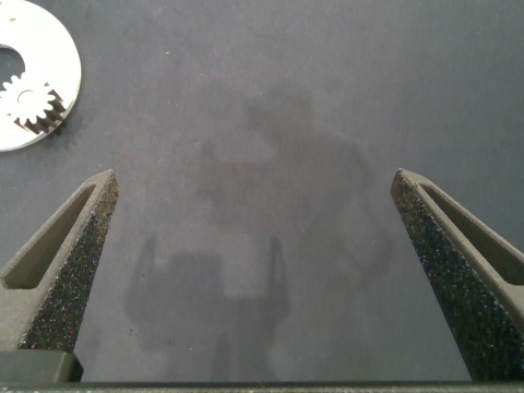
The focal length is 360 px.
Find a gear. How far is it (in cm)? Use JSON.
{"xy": [36, 108], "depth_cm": 28.4}
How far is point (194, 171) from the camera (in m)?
0.305
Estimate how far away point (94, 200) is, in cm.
10.4
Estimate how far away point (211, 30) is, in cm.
32.6
